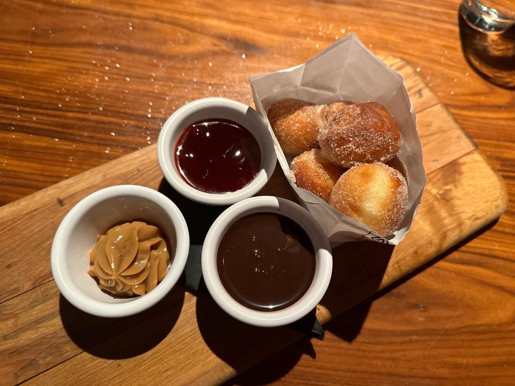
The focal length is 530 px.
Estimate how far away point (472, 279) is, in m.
0.31
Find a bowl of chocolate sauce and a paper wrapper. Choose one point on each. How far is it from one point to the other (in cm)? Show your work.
Bowl of chocolate sauce: at (266, 261), depth: about 26.4 cm
Paper wrapper: at (357, 88), depth: about 31.3 cm
Offset in the image plane: about 11.1 cm
Depth offset = 31.3 - 26.4 = 4.9 cm
Total distance = sqrt(offset in the image plane^2 + depth offset^2) = sqrt(11.1^2 + 4.9^2) = 12.1 cm
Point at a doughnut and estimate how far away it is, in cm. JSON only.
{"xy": [360, 135], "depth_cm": 27.9}
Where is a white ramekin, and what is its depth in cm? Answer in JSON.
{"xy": [97, 224], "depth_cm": 26.8}
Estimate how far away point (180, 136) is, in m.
0.29
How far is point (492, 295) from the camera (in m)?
0.31
